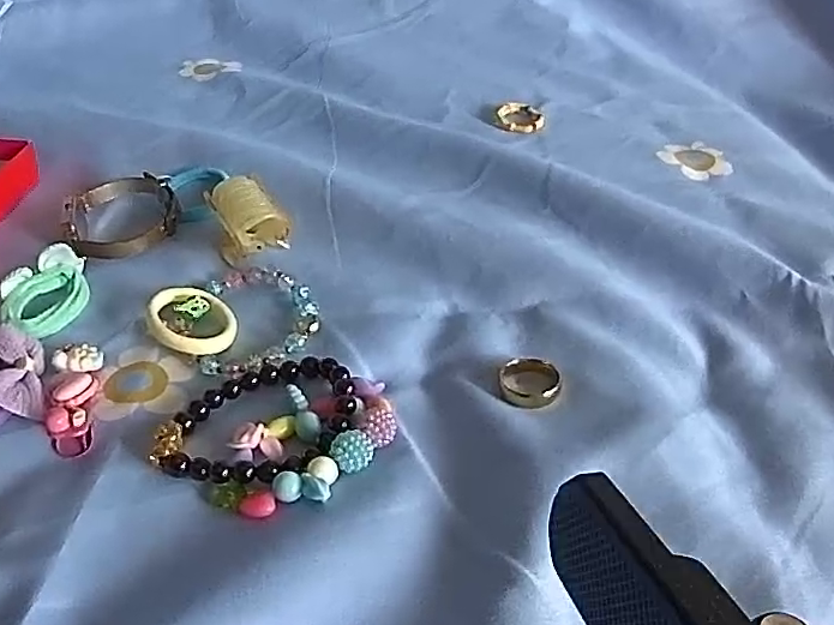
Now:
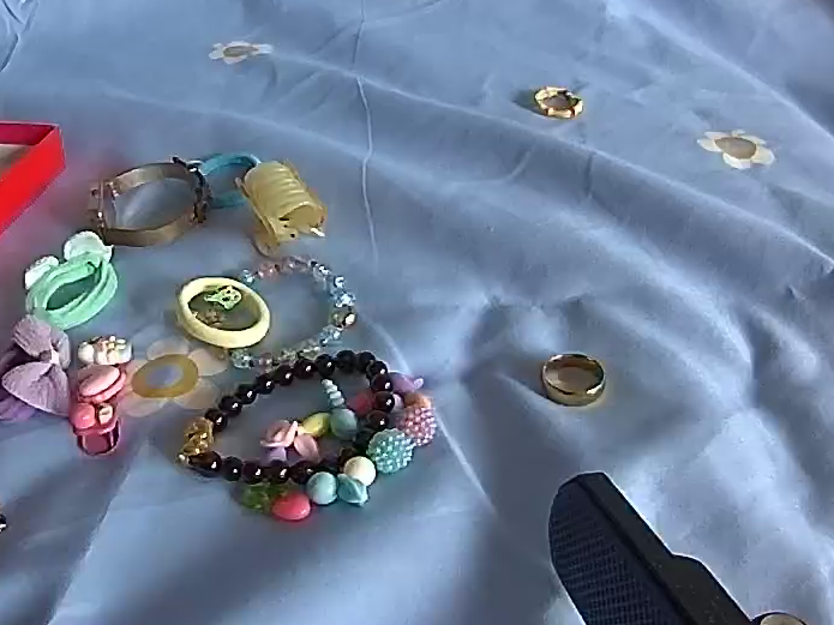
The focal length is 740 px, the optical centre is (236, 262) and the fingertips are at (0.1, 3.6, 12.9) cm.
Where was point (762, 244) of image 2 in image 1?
[717, 252]
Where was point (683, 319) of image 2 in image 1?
[638, 324]
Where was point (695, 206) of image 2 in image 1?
[651, 216]
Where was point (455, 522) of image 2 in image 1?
[414, 517]
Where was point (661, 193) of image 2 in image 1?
[618, 204]
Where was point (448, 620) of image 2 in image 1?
[408, 610]
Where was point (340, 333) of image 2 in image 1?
[305, 340]
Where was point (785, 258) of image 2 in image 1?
[739, 265]
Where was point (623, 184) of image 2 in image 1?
[580, 195]
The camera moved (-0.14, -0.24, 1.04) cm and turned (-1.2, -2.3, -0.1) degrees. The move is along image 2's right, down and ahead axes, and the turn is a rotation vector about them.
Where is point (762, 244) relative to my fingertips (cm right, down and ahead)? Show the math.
In image 1: (717, 252)
Lens distortion: too large to triangulate
Estimated depth ≈ 25.2 cm
Right of the camera ≈ 22.0 cm
Down from the camera ≈ -0.8 cm
From the fingertips = (right, down, depth) - fingertips = (22.0, -0.8, 25.2) - (0.1, 3.6, 12.9) = (21.9, -4.4, 12.3) cm
Between the fingers? no
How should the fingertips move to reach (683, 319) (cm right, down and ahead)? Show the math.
In image 1: (638, 324)
Lens distortion: too large to triangulate
Estimated depth ≈ 24.1 cm
Right of the camera ≈ 16.8 cm
Down from the camera ≈ 2.2 cm
From the fingertips = (right, down, depth) - fingertips = (16.8, 2.2, 24.1) - (0.1, 3.6, 12.9) = (16.7, -1.4, 11.2) cm
Between the fingers? no
